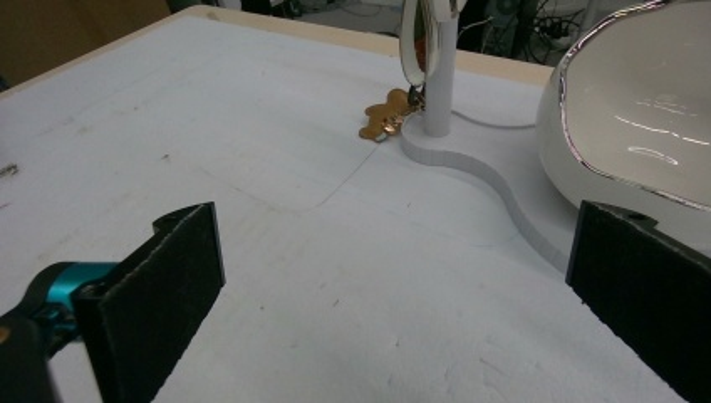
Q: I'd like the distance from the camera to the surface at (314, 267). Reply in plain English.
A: Maybe 233 millimeters.
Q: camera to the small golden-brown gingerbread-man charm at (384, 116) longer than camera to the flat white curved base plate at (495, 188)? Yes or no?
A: Yes
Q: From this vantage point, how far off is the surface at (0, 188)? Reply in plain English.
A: It's roughly 327 millimeters from the lens.
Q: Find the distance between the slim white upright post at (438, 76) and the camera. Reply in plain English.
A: Its depth is about 256 millimeters.
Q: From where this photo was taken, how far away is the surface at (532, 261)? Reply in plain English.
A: It's about 220 millimeters away.
